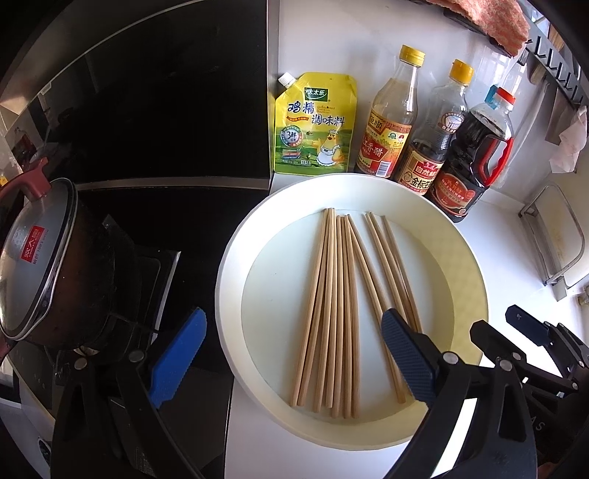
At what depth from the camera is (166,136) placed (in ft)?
0.896

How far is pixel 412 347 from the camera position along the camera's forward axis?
3.00 inches

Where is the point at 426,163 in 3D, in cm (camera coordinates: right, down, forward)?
(19.4, -12.2, 27.5)

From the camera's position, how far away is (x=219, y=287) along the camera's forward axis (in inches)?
6.90

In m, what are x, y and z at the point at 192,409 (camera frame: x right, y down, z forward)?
(-0.111, 0.177, 0.181)

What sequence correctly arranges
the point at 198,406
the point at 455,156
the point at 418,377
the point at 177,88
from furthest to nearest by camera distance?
the point at 455,156, the point at 177,88, the point at 198,406, the point at 418,377

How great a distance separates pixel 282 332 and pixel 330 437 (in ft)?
0.372

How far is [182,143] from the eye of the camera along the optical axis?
11.26 inches

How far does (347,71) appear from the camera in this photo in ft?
0.809

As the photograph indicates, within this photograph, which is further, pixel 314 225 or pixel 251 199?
pixel 251 199

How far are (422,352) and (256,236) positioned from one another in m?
0.198

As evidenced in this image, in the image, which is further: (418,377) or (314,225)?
(314,225)

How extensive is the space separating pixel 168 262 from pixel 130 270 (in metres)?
0.063

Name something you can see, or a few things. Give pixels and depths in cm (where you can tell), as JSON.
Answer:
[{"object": "red handle", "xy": [507, 156]}, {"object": "soy sauce bottle", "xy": [434, 140], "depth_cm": 25.0}, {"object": "vinegar bottle", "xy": [392, 122], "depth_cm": 24.1}, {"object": "lidded pot", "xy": [40, 254]}, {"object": "yellow seasoning pouch", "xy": [316, 125], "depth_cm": 31.0}, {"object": "wide cream bowl", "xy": [464, 258], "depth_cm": 21.9}]

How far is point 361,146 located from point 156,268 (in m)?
0.346

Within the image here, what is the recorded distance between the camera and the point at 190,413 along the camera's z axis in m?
0.177

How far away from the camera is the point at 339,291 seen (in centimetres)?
23.5

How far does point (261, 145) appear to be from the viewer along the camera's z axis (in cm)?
29.2
